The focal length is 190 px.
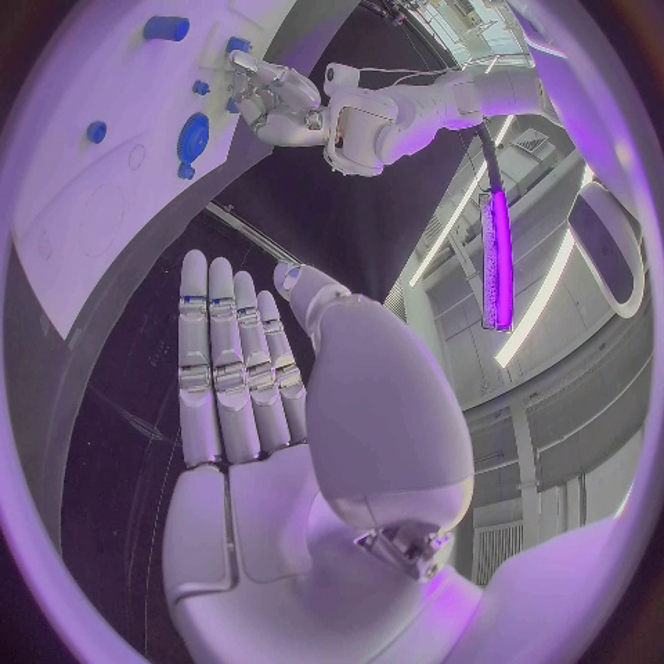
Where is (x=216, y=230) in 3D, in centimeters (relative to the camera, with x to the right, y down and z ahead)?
(-52.7, -39.3, 76.8)

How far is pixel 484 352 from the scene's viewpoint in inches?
80.19

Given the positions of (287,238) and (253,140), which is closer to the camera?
(253,140)

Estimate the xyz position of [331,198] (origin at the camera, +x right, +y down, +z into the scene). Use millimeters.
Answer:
(38, -651, 1036)

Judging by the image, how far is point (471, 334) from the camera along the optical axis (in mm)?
2245

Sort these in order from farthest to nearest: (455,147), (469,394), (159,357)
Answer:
(469,394), (455,147), (159,357)

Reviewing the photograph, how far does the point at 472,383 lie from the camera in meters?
2.05

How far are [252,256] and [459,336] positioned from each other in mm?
2827

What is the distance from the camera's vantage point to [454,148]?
91.3cm

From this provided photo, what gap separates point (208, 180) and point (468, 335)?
10.106ft

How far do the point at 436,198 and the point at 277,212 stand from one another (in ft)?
3.73

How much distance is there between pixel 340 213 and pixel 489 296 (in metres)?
0.92

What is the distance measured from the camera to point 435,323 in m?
2.58

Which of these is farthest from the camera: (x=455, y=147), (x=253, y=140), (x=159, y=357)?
(x=455, y=147)

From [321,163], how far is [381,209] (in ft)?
1.50

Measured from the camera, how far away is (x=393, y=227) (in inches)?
47.32

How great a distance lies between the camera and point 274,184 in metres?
0.93

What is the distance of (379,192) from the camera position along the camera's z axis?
1.05 metres

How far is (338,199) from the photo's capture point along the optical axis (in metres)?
1.04

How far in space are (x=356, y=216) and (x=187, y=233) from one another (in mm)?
975

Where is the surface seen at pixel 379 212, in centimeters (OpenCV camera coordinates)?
(36.5, -63.8, 112.6)

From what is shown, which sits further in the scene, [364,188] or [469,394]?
[469,394]
